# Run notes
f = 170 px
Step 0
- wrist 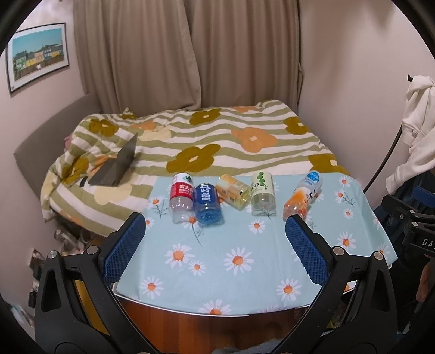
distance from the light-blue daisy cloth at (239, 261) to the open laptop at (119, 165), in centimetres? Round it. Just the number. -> 75
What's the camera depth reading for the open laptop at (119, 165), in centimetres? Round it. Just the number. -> 78
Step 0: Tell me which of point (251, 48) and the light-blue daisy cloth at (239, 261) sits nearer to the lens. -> light-blue daisy cloth at (239, 261)
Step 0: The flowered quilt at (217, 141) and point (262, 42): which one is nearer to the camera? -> flowered quilt at (217, 141)
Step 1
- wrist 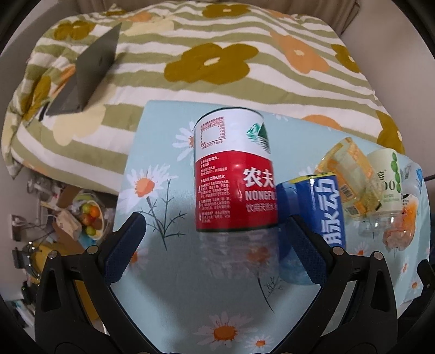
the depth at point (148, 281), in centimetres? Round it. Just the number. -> 13
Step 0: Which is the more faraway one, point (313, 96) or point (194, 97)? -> point (194, 97)
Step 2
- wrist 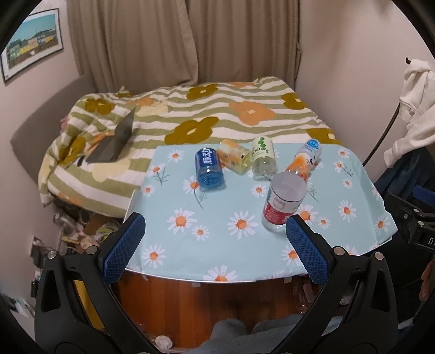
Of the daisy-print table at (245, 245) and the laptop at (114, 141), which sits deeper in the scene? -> laptop
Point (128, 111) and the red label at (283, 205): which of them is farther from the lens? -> point (128, 111)
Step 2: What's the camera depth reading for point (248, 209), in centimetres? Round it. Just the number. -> 37
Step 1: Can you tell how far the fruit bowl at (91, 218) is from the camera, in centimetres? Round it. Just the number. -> 63
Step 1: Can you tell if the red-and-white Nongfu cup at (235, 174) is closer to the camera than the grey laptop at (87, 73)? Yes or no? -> yes
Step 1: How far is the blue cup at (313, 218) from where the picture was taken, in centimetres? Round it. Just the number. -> 10
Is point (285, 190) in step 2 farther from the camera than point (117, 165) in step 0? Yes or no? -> no
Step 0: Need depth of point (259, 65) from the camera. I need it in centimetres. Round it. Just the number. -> 138
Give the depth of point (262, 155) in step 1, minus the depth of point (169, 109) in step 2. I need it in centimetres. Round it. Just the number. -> -99
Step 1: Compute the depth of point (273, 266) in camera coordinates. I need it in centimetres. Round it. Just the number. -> 14
